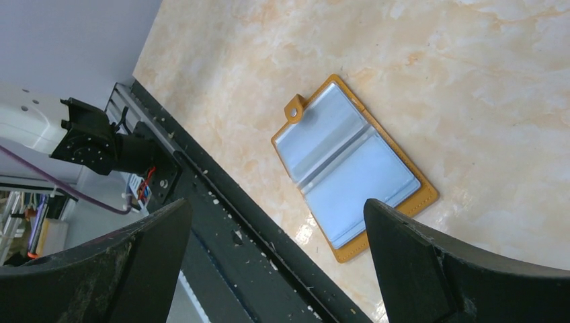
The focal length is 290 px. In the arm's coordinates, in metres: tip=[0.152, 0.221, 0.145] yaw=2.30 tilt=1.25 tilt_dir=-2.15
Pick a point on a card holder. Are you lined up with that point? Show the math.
Card holder: at (349, 168)
Where the gripper would land if lowered straight down: (376, 221)
Error right in the image ≈ -0.017 m
Error up in the image ≈ 0.049 m
Image right, in the arm's axes = (cos(yaw), sin(yaw)) = (cos(2.30), sin(2.30)) = (-0.666, 0.746)
Image up, in the arm's axes = (-sin(yaw), cos(yaw)) = (-0.746, -0.666)
Move = error right × image right + error up × image up = -0.017 × (-0.666, 0.746) + 0.049 × (-0.746, -0.666) = (-0.025, -0.045) m
Goal = tip + move = (0.152, 0.221) + (-0.025, -0.045) = (0.127, 0.176) m
Distance to move = √((-0.025)² + (-0.045)²) = 0.051 m
Lined up (within 0.02 m)? 0.051 ≥ 0.02, so no
